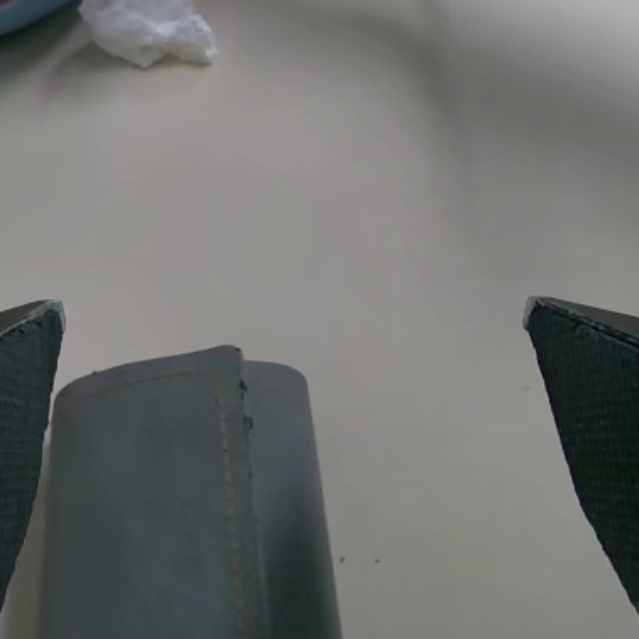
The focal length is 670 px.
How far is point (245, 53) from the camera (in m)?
0.276
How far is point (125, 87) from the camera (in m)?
0.270
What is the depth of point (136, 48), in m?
0.274
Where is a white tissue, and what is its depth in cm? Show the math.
Location: (141, 24)
Endpoints: (82, 15), (210, 31)
Apparent size = sqrt((210 - 82)^2 + (31 - 15)^2) = 129 px
Real size ≈ 5.3 cm
Depth = focal length * real size / apparent size = 670 * 5.3 / 129 = 27.5 cm
